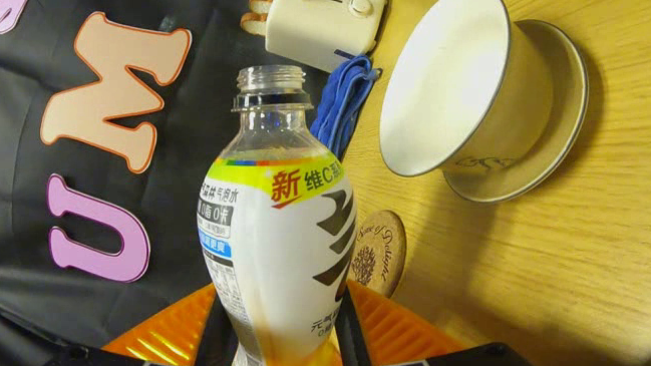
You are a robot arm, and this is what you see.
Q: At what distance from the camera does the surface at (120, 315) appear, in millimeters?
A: It's 636 millimeters away.
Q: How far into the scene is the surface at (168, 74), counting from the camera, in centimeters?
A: Somewhere near 62.1 centimeters.
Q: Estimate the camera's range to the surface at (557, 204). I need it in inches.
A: Approximately 4.0 inches.
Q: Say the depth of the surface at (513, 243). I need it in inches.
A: 4.7 inches.
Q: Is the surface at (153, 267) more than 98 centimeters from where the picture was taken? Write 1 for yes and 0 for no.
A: 0
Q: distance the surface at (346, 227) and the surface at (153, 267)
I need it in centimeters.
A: My estimate is 71.2 centimeters.
